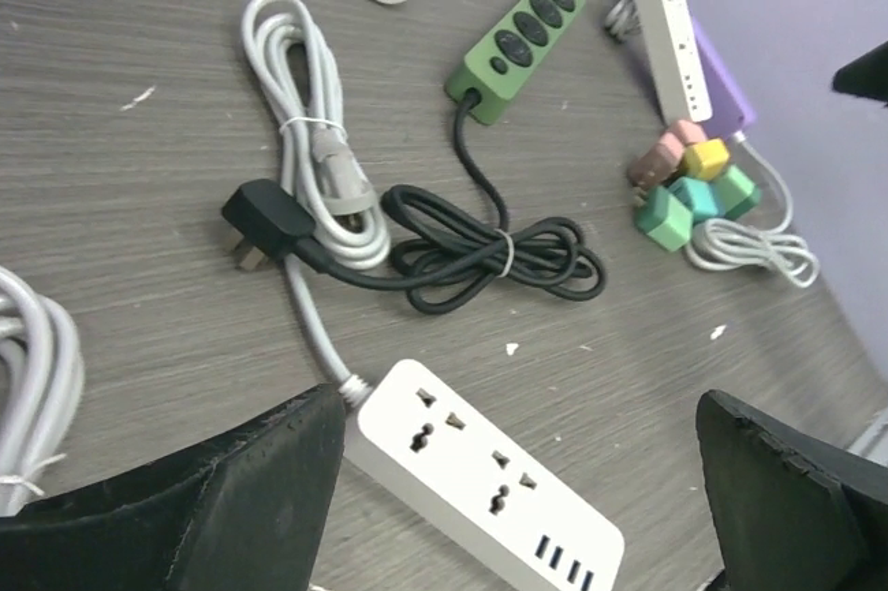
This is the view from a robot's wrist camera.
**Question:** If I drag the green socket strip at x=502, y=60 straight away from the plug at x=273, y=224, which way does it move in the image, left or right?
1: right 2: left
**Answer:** 1

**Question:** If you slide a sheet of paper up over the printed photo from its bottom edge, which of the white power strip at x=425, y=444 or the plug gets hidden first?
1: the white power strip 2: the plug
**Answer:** 1

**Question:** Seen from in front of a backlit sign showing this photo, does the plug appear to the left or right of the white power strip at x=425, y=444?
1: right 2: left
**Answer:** 2

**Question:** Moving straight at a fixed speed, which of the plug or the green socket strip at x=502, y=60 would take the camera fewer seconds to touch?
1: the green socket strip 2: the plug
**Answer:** 2

